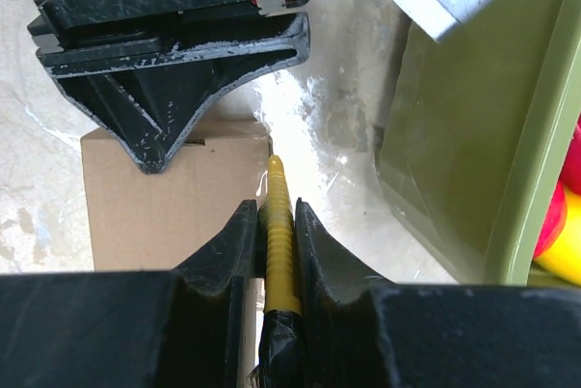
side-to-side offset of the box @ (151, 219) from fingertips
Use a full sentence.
To be in line with the box @ (151, 219), the fingertips should slide 2.8 inches left.
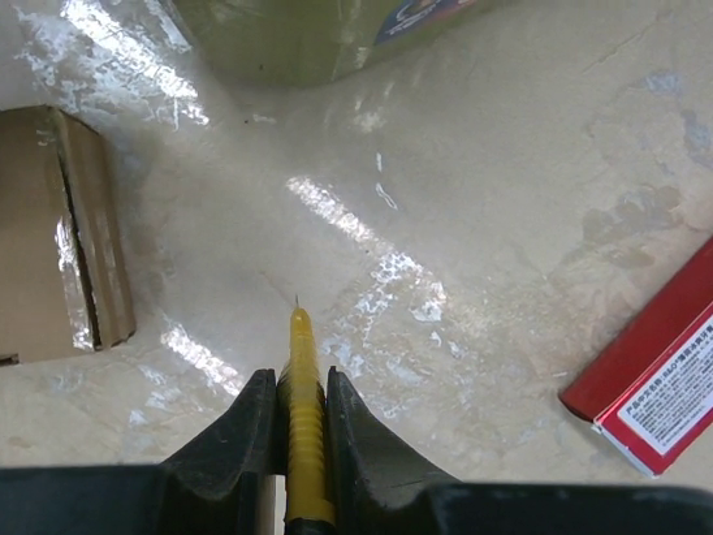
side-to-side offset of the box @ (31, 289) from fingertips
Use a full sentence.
To be in line with the box @ (31, 289), the fingertips should slide 4.8 inches left.
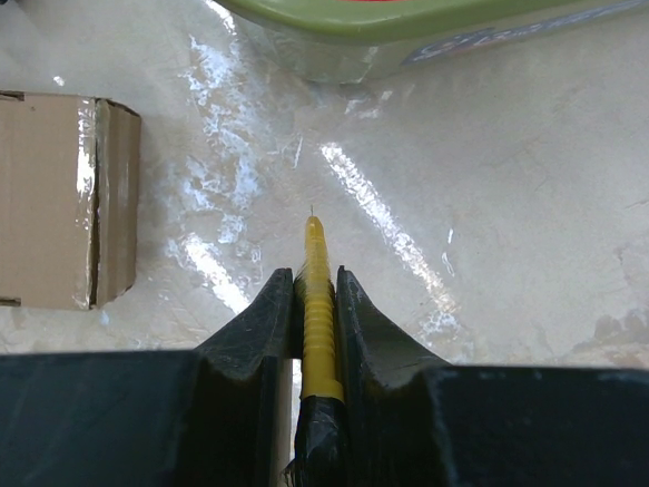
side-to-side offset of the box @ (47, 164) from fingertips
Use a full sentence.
To be in line with the box @ (47, 164), the fingertips should slide 5.4 inches left.
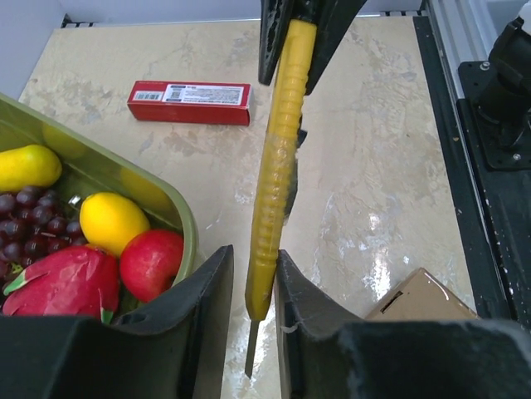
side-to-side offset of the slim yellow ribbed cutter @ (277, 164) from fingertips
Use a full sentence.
To be in line with the slim yellow ribbed cutter, the fingertips should slide 0.4 inches right.
